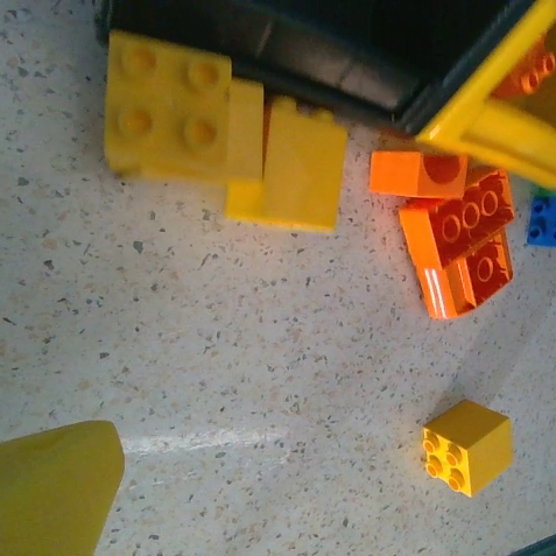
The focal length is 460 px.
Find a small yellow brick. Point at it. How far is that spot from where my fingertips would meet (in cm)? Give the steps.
Where the fingertips would meet: pixel (342, 445), depth ≈ 9.3 cm
Small yellow brick: pixel (467, 445), depth ≈ 24.1 cm
Ahead = object depth - fingertip depth = 24.1 - 9.3 = 14.8 cm
Right of the fingertips ≈ 6.9 cm
Down from the fingertips ≈ 5.5 cm
Straight-line distance = sqrt(ahead^2 + right^2 + down^2) = sqrt(14.8^2 + 6.9^2 + 5.5^2) = 17.2 cm
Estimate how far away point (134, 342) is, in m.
0.163
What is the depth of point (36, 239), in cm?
14.2
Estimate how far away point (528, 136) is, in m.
0.209
